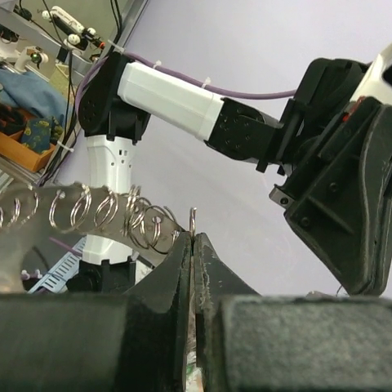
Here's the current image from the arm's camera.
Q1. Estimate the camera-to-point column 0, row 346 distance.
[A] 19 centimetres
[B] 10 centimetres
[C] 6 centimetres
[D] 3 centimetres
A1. [D] 3 centimetres

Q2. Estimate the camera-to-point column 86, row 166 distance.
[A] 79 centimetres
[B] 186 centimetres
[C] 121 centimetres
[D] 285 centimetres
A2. [A] 79 centimetres

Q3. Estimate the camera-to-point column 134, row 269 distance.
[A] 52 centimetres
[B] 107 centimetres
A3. [A] 52 centimetres

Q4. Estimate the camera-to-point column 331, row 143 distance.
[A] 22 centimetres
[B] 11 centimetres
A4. [A] 22 centimetres

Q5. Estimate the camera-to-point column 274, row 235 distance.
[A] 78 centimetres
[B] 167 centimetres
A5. [A] 78 centimetres

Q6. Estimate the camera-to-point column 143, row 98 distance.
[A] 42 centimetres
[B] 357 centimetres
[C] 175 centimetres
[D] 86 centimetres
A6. [A] 42 centimetres

